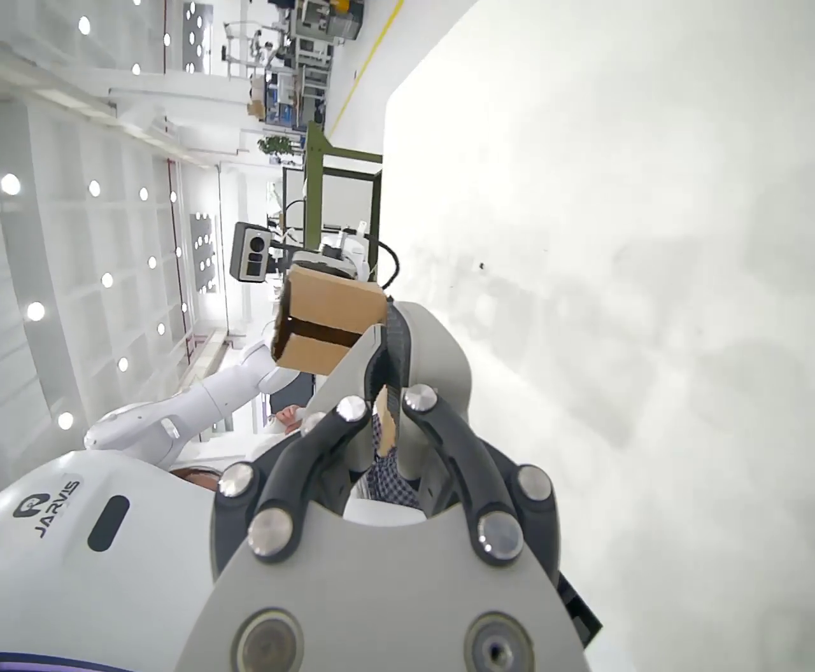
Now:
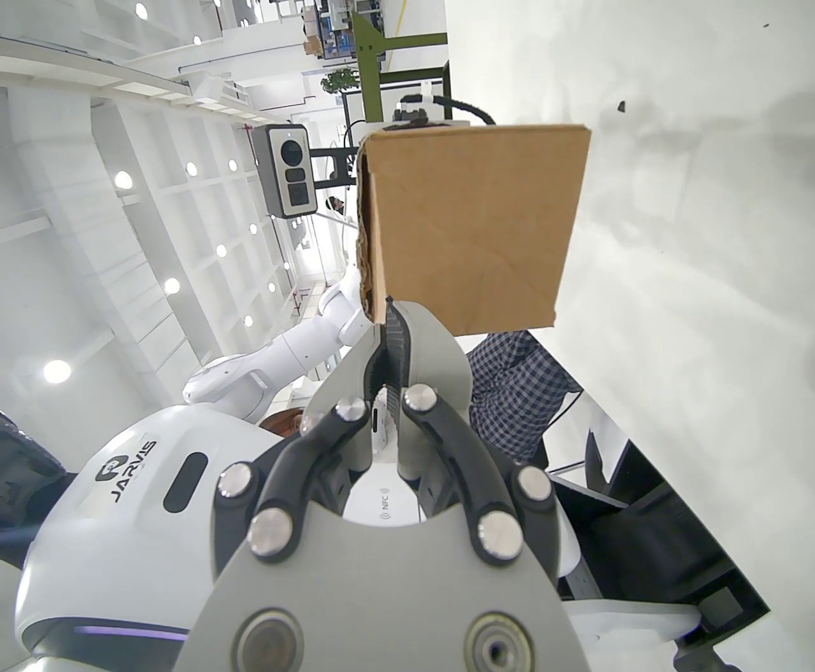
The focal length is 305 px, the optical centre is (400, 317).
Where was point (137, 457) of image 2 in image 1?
[60, 495]
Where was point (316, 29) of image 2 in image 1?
[262, 96]
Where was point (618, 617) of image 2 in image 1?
hidden
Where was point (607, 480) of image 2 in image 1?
hidden
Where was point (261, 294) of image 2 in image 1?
[146, 335]
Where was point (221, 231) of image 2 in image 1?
[113, 259]
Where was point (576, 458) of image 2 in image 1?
hidden
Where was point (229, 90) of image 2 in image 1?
[159, 122]
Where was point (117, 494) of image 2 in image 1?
[42, 530]
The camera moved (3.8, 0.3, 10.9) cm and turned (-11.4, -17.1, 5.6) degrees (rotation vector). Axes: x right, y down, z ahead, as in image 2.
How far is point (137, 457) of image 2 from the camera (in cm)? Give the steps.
In image 1: (60, 495)
Lens distortion: too large to triangulate
Depth ≈ 30.8 cm
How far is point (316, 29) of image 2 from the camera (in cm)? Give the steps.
In image 1: (262, 96)
Lens distortion: too large to triangulate
Depth ≈ 392.0 cm
